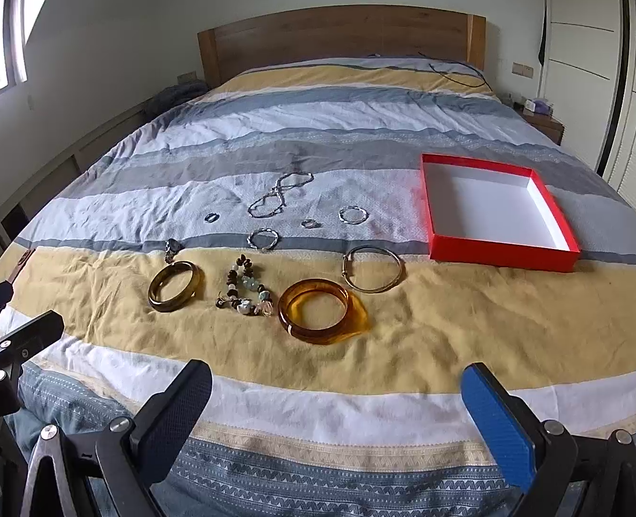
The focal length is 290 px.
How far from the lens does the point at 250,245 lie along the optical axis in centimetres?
37.1

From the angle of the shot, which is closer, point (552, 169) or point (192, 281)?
point (192, 281)

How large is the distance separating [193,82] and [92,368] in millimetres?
2122

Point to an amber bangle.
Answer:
(318, 311)

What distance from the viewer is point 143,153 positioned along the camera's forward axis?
0.819 m

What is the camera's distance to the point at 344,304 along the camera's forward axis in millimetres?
293

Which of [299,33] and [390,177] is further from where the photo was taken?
[299,33]

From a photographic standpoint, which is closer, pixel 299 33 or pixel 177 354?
pixel 177 354

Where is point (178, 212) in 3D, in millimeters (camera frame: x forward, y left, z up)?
(464, 242, 82)

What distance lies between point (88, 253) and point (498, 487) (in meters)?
0.651

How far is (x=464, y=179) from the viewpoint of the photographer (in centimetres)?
43.7

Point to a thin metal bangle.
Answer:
(373, 267)

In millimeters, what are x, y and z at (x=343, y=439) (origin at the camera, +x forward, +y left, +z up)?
(187, -18, -134)

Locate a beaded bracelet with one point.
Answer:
[244,291]

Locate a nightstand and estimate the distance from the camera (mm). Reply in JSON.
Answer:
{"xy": [543, 118], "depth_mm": 1253}

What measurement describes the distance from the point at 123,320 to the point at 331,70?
146.7 centimetres

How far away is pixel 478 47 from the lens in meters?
1.277

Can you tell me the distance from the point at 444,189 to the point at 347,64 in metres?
1.281

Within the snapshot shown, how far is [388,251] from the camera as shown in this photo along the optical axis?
34.7 cm

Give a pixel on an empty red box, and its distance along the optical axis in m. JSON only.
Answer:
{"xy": [496, 211], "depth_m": 0.376}

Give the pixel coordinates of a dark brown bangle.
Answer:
[175,285]

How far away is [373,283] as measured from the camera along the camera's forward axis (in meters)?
0.313

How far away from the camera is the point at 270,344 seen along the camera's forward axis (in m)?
0.261
